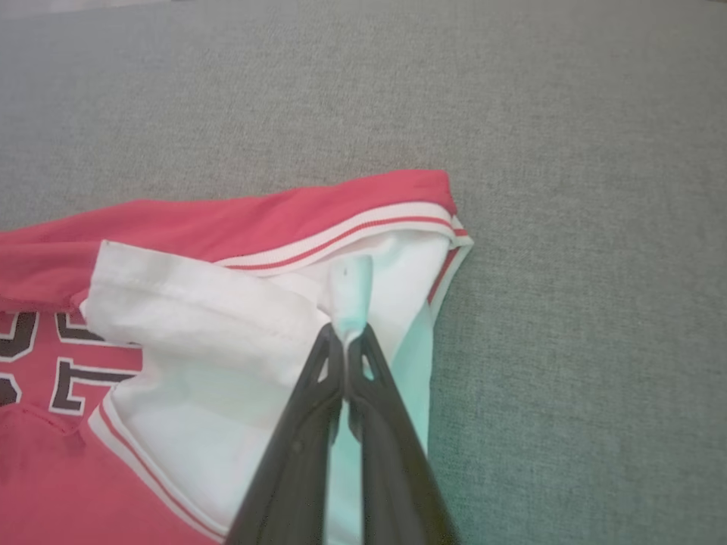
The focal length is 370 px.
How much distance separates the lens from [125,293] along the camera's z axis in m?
0.127

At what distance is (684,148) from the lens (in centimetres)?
19.5

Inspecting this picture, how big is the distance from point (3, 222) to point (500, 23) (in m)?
0.328

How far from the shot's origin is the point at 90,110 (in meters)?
0.242

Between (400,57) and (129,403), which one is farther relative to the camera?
(400,57)

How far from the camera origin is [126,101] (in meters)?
0.241

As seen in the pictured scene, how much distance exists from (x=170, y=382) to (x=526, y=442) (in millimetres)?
146

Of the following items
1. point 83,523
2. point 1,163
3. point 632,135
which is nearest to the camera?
point 83,523

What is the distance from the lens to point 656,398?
5.90 inches

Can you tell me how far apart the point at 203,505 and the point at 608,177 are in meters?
0.230

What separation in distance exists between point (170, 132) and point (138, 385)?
155mm

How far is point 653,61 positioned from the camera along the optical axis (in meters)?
0.223

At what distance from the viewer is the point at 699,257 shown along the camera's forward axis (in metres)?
0.171

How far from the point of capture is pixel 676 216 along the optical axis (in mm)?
180

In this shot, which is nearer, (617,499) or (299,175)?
(617,499)

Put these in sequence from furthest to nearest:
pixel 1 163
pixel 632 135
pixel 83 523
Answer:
pixel 1 163 > pixel 632 135 > pixel 83 523

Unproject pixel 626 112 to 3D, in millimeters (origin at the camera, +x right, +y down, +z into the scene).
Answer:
(138, -84, 207)

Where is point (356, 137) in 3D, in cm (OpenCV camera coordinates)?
(-0.4, -7.3, 21.0)

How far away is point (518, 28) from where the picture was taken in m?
0.242

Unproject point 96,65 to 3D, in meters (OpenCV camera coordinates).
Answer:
(-0.192, -0.150, 0.265)

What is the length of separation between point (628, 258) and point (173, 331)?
19.2 centimetres

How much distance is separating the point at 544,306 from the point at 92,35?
37.1 cm

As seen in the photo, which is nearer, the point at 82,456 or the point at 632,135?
the point at 82,456
